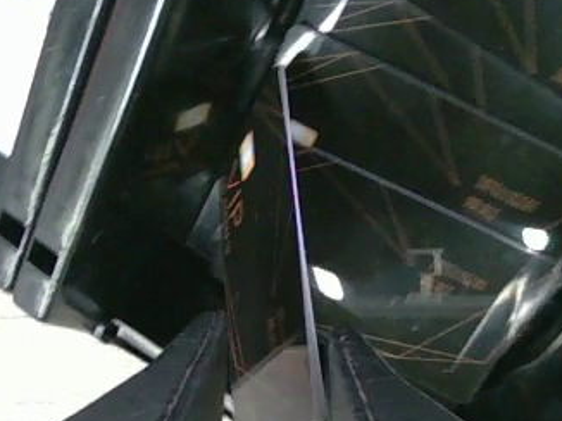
In the real scene, the spot at [124, 297] and the spot at [276, 78] are separated by 7 centimeters, point to point.
The camera sees the spot at [473, 413] at a depth of 18 centimeters.
From the viewpoint of this photo, the spot at [471, 81] is 16 centimeters away.
Measured in 3D, the distance from the spot at [469, 263] to the spot at [150, 383] is 10 centimeters.
